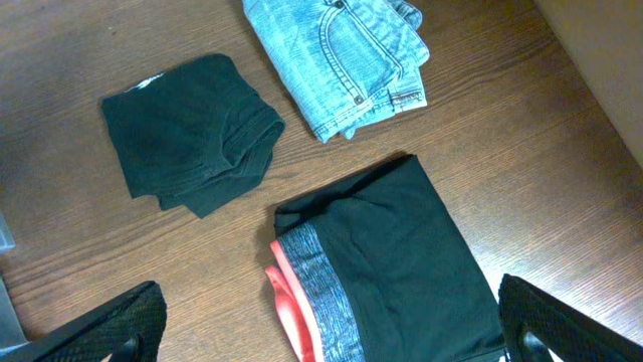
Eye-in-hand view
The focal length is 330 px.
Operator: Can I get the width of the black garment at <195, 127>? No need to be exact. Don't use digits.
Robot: sixteen centimetres
